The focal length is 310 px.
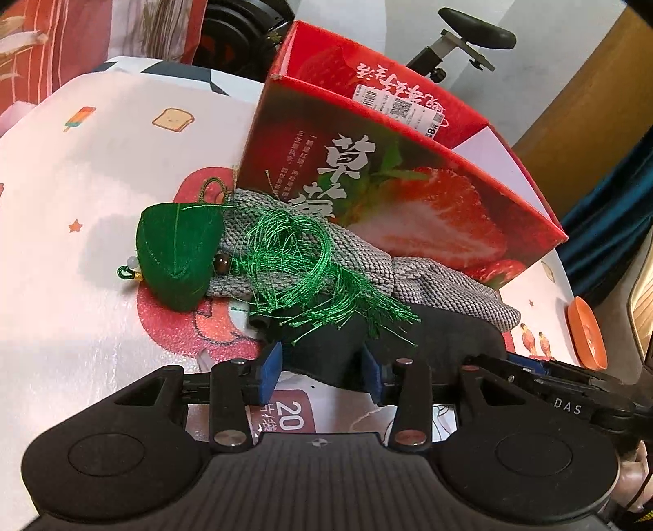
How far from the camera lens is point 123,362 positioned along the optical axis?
15.1cm

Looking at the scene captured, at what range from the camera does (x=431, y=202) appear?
20.9cm

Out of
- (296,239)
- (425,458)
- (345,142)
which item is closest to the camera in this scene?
(425,458)

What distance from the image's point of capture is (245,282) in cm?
19.4

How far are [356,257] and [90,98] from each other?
368 mm

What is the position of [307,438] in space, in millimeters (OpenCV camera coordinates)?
(-3, 36, 61)

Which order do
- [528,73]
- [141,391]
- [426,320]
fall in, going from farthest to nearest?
[528,73], [426,320], [141,391]

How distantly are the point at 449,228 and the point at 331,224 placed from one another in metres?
0.098

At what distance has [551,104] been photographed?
0.524 meters

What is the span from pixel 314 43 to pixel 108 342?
36.1 cm

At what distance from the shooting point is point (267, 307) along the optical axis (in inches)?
7.49

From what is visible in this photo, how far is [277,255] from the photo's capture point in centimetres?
20.2

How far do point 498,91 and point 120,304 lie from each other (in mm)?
1103

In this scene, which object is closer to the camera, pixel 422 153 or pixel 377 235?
pixel 422 153

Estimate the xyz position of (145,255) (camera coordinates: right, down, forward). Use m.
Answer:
(-0.098, -0.011, 0.150)

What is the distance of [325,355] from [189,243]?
10.8cm

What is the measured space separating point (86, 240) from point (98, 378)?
0.333 feet

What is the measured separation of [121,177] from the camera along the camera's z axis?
21.3cm

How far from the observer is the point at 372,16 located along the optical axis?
0.680 meters

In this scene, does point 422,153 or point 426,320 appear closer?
point 422,153

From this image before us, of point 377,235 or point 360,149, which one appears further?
point 377,235

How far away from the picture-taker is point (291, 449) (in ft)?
0.186

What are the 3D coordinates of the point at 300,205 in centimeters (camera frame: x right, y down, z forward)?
(-1.4, -5.0, 21.4)
